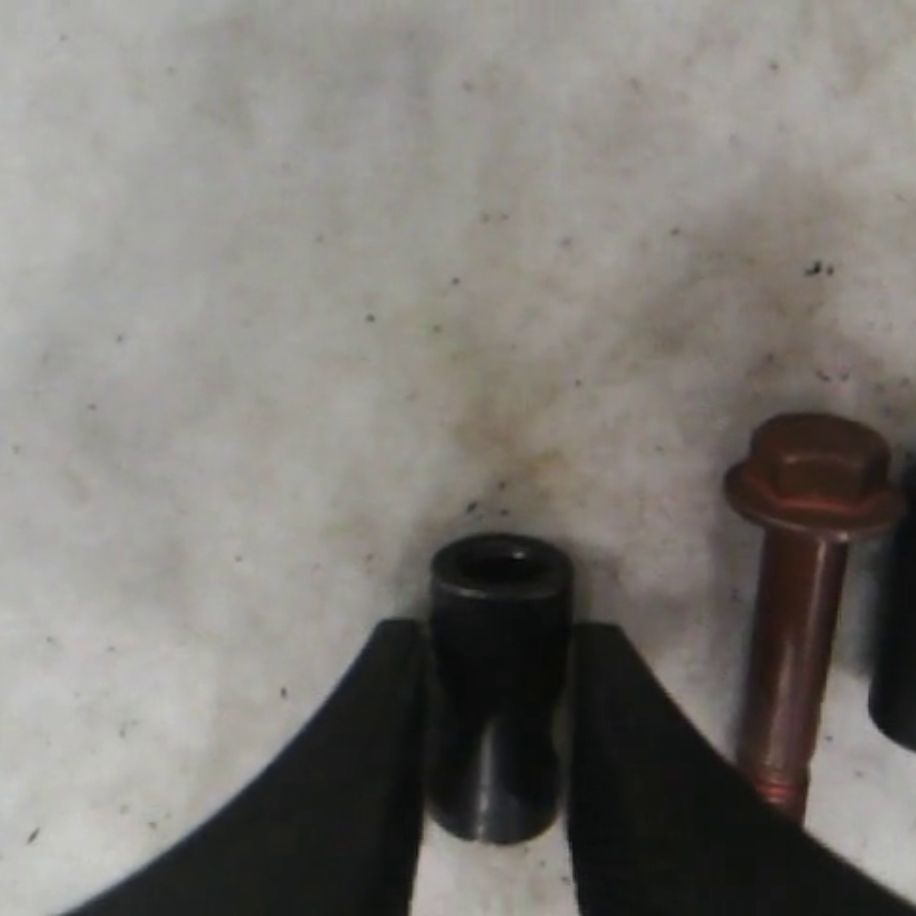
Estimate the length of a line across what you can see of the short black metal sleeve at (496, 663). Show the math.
Physical size ≈ 3.6 cm
Edges: (487, 842), (504, 535)
Size in pixels = √((504 - 487)² + (842 - 535)²) = 307 px
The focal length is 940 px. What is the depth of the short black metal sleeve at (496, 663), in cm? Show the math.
Depth = focal length × physical size / size in pixels = 940 × 3.6 / 307 = 11.0 cm
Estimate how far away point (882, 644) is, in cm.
12.5
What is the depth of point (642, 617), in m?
0.129
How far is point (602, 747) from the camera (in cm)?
9.0
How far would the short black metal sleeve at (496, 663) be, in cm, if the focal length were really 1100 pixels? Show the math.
Depth = focal length × physical size / size in pixels = 1100 × 3.6 / 307 = 12.9 cm
